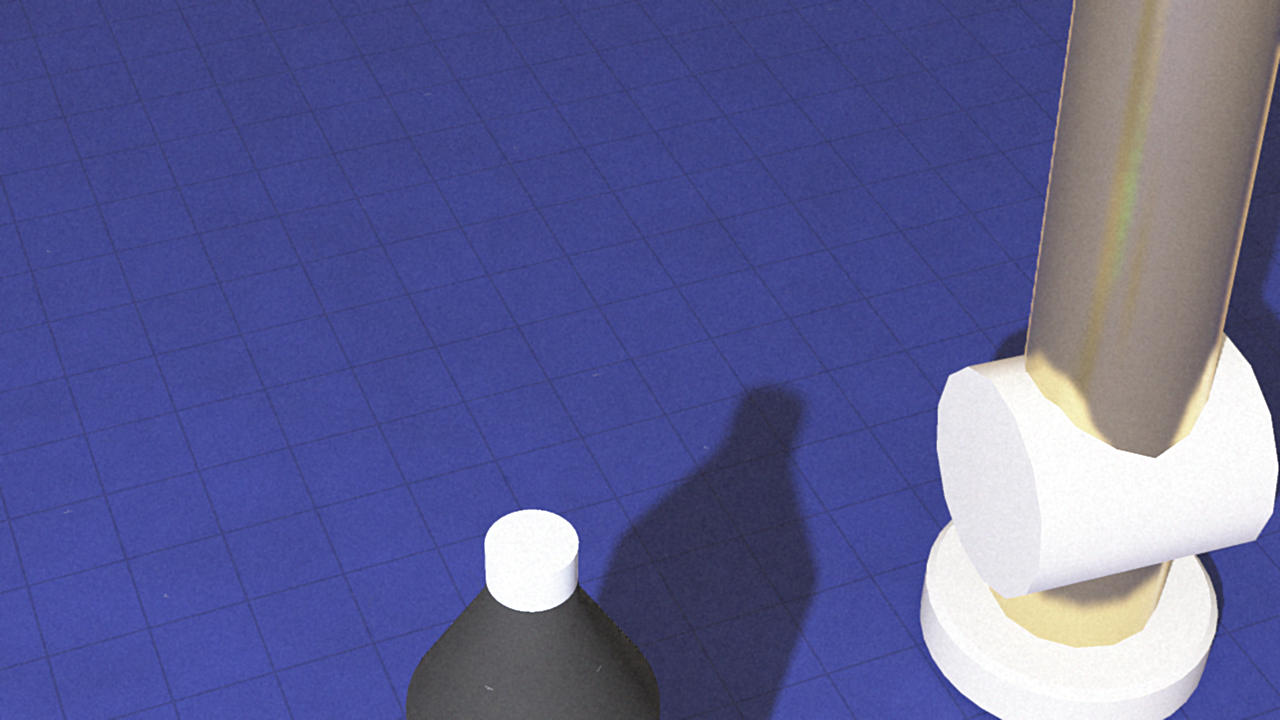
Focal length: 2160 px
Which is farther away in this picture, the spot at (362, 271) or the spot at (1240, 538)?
spot at (362, 271)
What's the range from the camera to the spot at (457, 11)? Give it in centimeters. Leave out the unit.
150.4
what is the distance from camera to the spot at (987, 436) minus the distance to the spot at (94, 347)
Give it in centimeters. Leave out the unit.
-24.8
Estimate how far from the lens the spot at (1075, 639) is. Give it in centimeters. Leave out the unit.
102.9
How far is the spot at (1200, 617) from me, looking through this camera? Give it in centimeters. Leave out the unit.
104.9
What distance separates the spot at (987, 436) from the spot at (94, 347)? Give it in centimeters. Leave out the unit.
53.2
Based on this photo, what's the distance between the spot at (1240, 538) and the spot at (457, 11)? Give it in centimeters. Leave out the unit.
72.6
